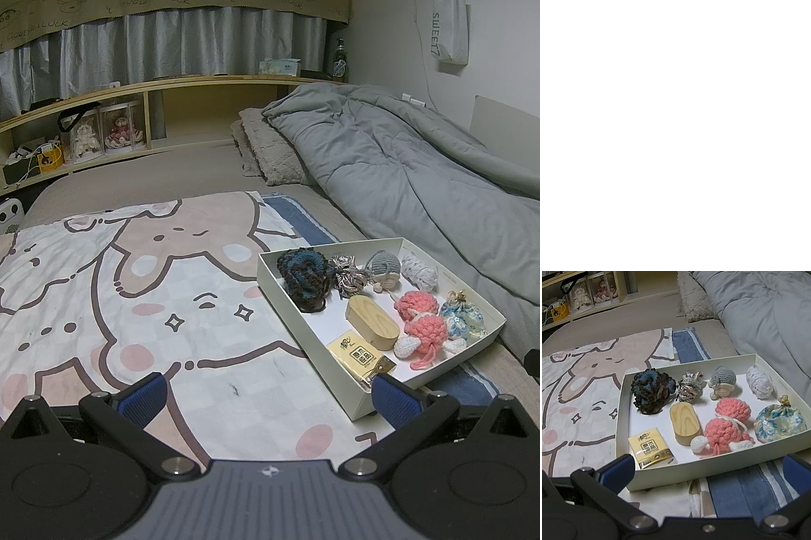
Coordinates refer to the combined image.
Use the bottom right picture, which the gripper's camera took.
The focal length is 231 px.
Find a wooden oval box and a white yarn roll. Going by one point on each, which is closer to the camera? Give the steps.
Wooden oval box: pixel (684, 425), depth ~ 37.7 cm
White yarn roll: pixel (760, 382), depth ~ 45.2 cm
Comparison: 37.7 < 45.2
Answer: wooden oval box
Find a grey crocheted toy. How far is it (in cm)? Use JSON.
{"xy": [723, 382], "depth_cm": 45.4}
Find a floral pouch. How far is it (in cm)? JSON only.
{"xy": [780, 424], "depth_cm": 36.7}
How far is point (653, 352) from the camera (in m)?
0.651
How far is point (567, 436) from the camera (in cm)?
41.3
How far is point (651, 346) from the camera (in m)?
0.685
